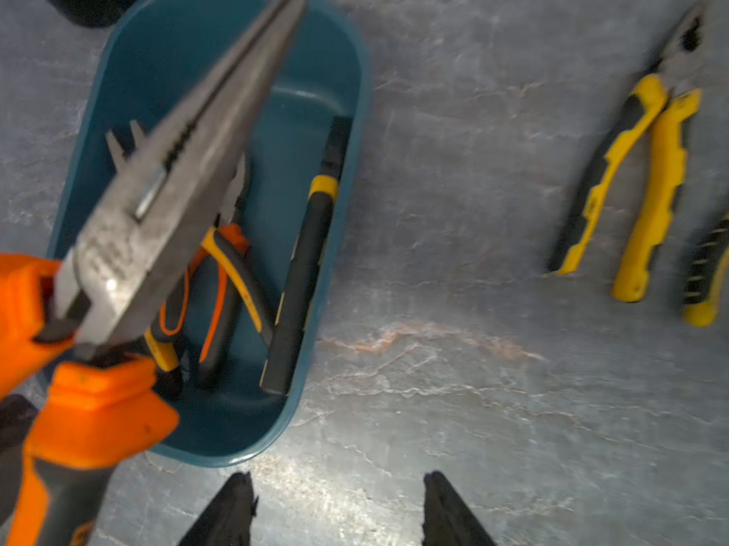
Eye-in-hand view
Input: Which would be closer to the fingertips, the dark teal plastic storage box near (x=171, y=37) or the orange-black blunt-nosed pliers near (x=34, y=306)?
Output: the orange-black blunt-nosed pliers
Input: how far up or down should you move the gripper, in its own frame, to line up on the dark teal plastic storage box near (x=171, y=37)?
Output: up by 12.9 cm
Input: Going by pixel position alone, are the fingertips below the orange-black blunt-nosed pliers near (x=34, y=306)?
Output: yes
